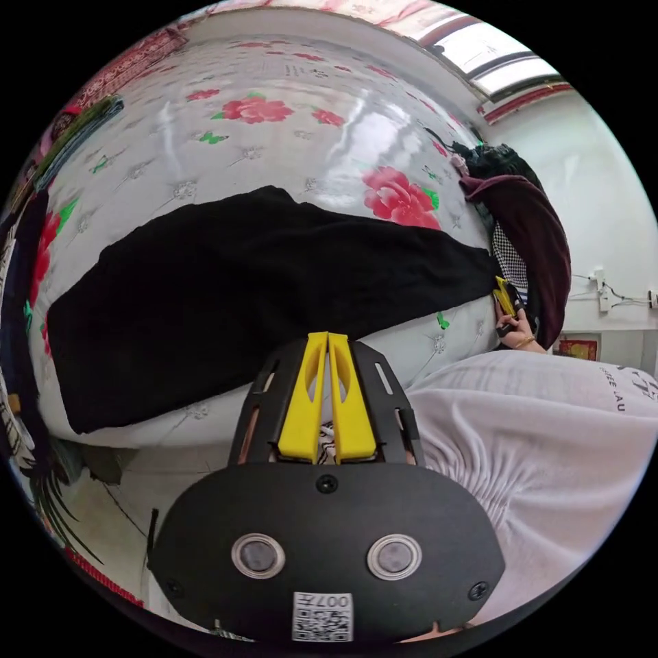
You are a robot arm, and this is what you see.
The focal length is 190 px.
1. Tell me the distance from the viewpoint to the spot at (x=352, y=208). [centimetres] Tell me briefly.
Looks like 23.9 centimeters.
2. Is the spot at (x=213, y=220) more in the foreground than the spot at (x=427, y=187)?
Yes
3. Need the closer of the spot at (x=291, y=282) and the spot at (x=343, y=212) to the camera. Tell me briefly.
The spot at (x=291, y=282), it seems.
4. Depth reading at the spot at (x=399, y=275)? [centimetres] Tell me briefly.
Roughly 25.2 centimeters from the viewpoint.
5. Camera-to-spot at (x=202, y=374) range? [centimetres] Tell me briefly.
Estimated at 15.4 centimeters.
